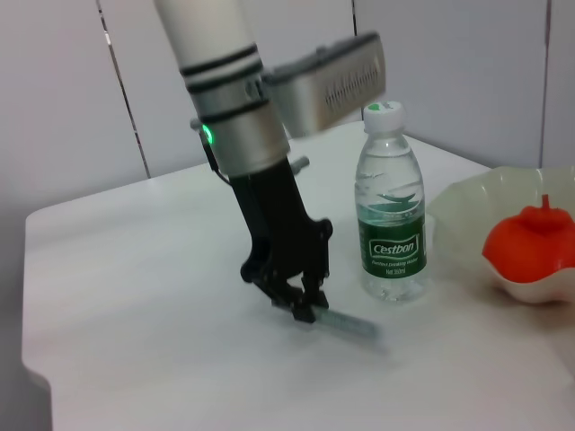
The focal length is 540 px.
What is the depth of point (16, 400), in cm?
94.9
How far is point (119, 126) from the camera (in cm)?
86.3
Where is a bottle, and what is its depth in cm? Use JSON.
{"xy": [390, 197], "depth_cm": 45.7}
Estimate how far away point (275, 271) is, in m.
0.43
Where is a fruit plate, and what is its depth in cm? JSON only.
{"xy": [472, 206], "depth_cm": 56.6}
